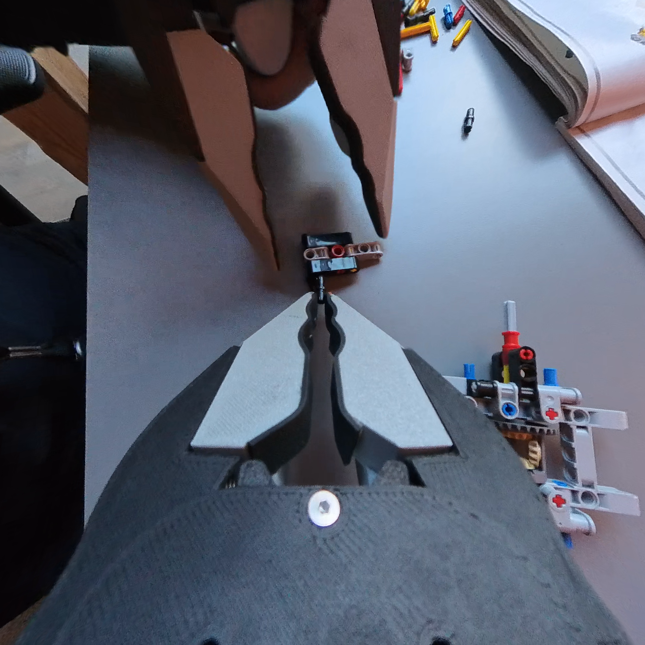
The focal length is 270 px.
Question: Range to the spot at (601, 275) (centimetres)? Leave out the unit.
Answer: 15.0

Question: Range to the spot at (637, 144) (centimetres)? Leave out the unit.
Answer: 16.3

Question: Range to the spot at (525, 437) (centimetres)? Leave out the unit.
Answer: 11.6

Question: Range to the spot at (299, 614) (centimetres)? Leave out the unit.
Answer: 3.8

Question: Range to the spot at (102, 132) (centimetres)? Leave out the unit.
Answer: 22.1

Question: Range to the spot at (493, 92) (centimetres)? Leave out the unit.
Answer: 19.0

